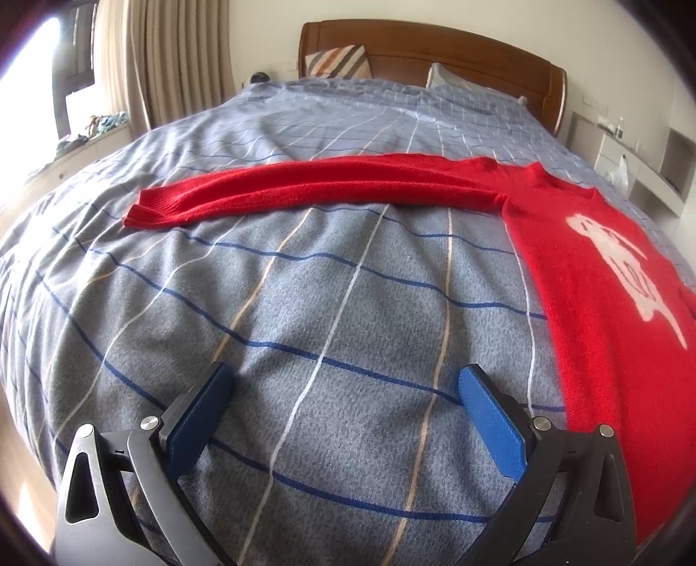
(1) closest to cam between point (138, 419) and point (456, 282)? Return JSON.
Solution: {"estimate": "point (138, 419)"}
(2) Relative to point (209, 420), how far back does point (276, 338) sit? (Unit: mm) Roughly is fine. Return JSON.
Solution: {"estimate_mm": 31}
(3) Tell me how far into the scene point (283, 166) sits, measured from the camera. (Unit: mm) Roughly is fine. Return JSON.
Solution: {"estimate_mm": 198}
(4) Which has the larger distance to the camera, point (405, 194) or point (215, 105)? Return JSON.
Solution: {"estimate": "point (215, 105)"}
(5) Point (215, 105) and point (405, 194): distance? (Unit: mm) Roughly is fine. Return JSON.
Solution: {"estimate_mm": 2284}
